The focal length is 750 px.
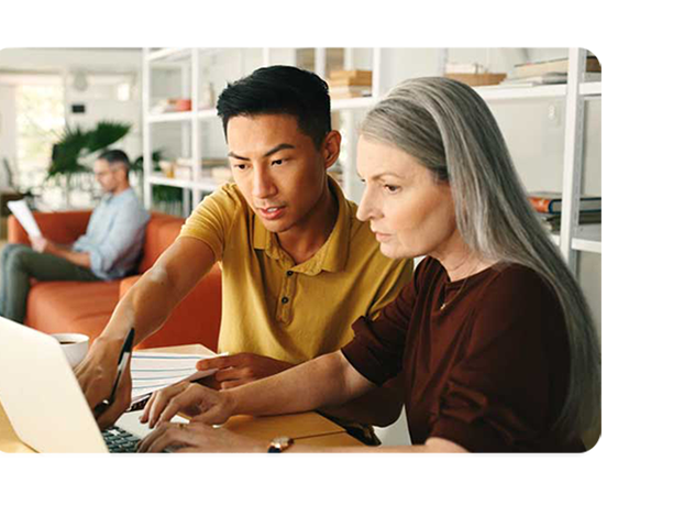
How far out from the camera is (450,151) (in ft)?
2.77

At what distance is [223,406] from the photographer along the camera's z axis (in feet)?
3.47

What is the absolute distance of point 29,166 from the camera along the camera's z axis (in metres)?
8.52

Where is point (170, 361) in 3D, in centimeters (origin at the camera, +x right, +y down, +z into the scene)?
(-28, 18, 126)

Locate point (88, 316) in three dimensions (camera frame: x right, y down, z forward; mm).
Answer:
(-993, 255, 2974)

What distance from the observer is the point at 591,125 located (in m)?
1.51

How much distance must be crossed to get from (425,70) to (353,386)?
1.37 m

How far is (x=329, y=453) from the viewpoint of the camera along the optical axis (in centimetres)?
86

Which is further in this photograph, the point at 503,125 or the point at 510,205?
the point at 503,125

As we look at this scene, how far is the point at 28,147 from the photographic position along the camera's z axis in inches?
338

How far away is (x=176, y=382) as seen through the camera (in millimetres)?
1130

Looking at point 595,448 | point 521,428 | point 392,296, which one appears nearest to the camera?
point 521,428

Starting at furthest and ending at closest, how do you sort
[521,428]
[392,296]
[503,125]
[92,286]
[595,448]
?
[92,286], [503,125], [392,296], [595,448], [521,428]

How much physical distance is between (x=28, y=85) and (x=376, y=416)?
8484 mm

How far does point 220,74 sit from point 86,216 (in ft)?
3.81

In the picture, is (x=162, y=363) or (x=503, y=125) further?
(x=503, y=125)

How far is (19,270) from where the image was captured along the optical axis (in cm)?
366

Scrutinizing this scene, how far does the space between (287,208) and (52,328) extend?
2.27 meters

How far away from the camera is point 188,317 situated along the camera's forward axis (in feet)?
6.82

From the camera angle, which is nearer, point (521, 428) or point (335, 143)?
point (521, 428)

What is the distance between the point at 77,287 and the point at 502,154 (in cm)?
304

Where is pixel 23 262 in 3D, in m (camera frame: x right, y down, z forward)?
(-1.54, 0.05, 3.66)

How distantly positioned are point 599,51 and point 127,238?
2.43 metres
